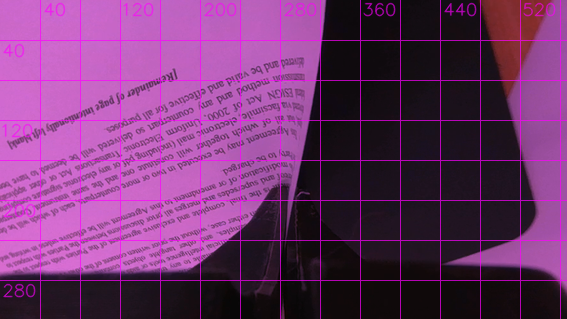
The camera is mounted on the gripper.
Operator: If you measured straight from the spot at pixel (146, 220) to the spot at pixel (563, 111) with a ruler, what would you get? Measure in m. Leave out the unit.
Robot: 0.157
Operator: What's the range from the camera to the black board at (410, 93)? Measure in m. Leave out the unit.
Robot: 0.129
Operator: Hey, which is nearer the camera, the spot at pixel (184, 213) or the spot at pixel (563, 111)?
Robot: spot at pixel (563, 111)
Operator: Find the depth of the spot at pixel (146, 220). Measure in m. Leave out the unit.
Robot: 0.167
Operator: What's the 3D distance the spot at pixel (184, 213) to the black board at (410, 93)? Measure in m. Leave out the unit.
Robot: 0.096
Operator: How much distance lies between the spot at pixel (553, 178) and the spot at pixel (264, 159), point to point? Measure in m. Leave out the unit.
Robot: 0.104
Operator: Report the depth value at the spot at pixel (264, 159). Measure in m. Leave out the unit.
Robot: 0.147
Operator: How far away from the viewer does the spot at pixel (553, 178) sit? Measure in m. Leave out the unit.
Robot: 0.147
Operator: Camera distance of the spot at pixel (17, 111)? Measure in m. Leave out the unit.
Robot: 0.144
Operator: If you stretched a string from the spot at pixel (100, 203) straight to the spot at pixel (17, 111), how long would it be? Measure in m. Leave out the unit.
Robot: 0.045
